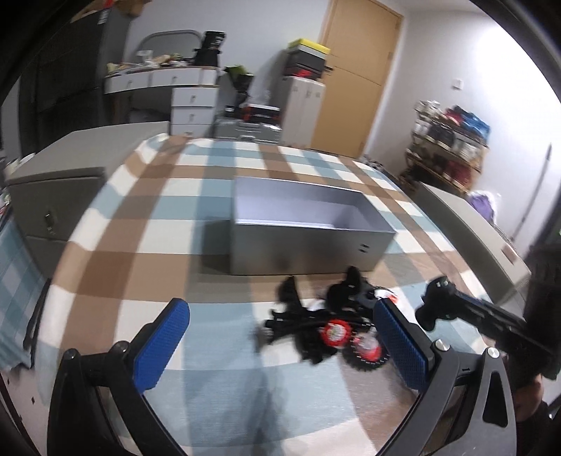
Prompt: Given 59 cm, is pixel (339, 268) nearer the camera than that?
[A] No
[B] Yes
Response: [B] Yes

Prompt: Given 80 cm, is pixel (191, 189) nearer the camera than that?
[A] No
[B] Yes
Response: [B] Yes

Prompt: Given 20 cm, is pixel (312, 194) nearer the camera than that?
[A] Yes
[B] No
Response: [B] No

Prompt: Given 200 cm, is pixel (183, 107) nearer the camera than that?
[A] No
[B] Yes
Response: [B] Yes

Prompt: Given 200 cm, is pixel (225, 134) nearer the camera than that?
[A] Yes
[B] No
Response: [A] Yes

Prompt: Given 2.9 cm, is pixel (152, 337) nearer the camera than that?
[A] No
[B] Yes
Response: [A] No

